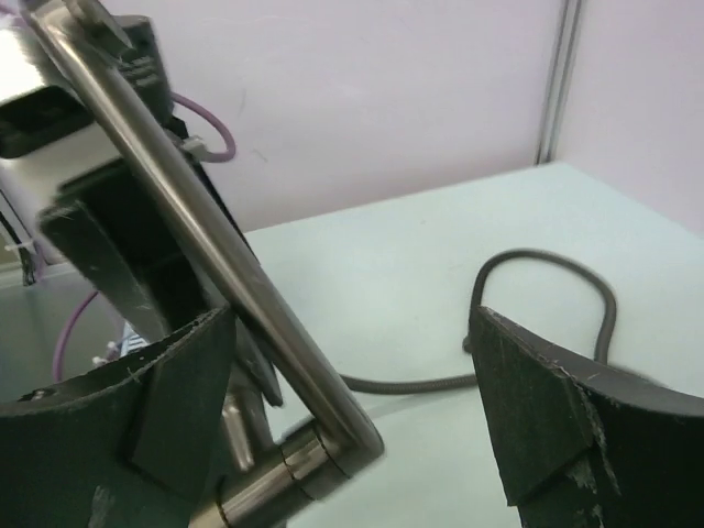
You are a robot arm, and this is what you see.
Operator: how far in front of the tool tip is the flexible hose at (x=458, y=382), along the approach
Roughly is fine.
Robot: 5 inches or so.
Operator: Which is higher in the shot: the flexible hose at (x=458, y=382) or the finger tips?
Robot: In the shot, the finger tips appear higher than the flexible hose at (x=458, y=382).
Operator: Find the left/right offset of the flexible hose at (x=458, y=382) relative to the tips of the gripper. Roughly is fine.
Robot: 5 inches to the right, roughly.
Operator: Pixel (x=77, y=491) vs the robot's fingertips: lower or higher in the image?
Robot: Pixel (x=77, y=491) is lower in the image.
